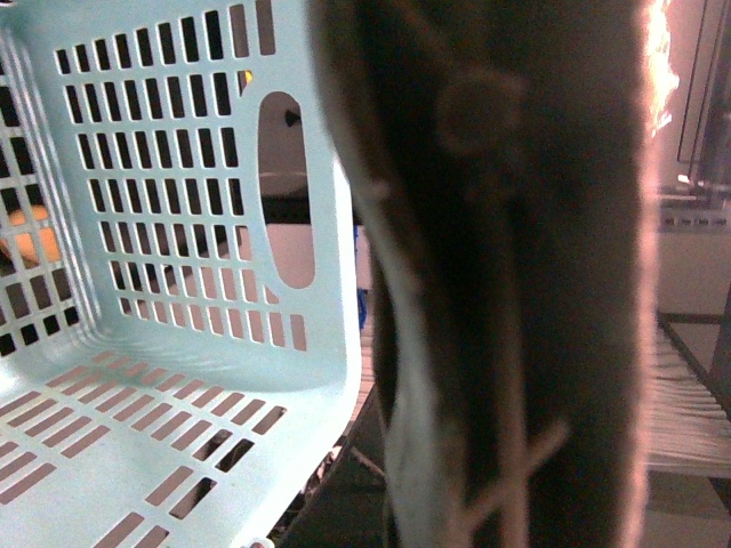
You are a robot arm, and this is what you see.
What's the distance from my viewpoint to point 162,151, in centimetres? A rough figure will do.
28 cm
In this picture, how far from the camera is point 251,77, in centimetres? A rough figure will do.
24 cm
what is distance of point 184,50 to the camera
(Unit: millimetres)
248 mm
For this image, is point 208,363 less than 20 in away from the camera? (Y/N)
Y
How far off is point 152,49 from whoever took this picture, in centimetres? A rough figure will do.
25 cm
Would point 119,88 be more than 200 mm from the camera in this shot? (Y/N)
Y
